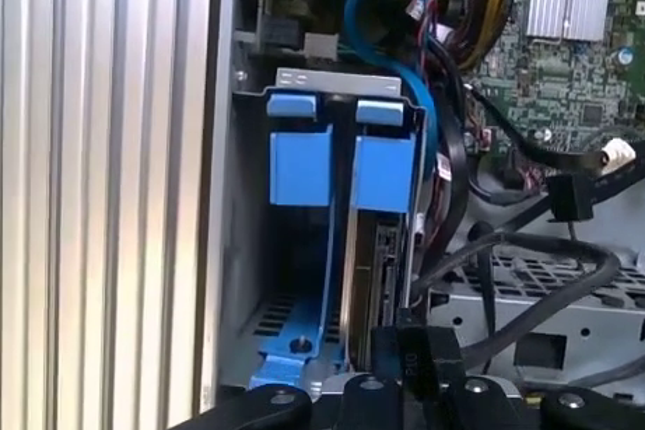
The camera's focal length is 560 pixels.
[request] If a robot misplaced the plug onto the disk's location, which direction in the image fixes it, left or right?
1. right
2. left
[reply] 1
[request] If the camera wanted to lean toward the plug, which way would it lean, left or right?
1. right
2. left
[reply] 1
